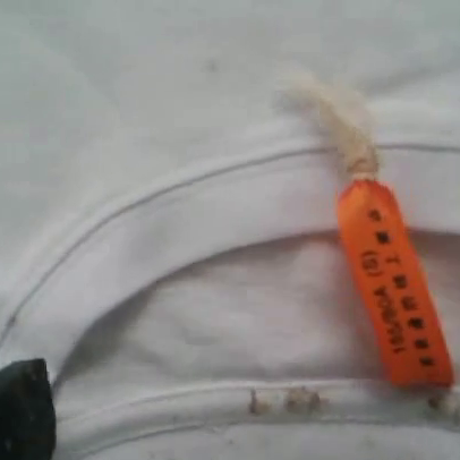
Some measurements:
The TCP must translate sideways to align with the ribbed collar at pixel (243, 442), by 6 mm left.
The TCP must translate sideways to align with the orange neck tag at pixel (393, 283), by 24 mm right.
From the hand camera's perspective, the ribbed collar at pixel (243, 442) is offset from the gripper centerline by 14 mm down.
